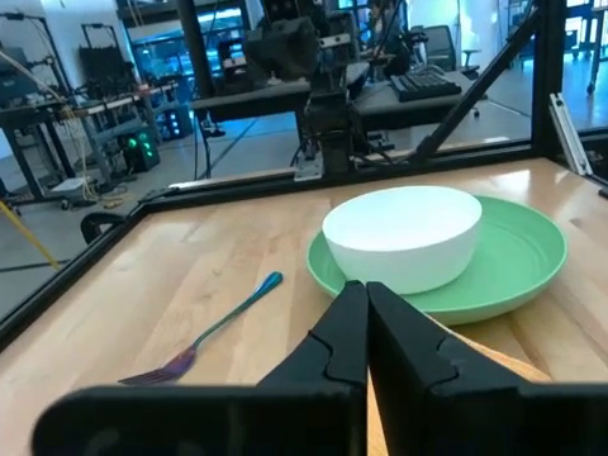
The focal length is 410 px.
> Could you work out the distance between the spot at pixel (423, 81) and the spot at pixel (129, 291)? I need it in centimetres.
97.1
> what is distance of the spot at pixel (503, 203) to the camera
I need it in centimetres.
45.6
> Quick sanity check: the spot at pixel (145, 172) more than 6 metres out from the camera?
no
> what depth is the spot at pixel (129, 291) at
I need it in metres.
0.507
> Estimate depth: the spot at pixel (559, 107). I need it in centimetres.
64.8
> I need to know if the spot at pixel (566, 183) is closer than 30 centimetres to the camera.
no
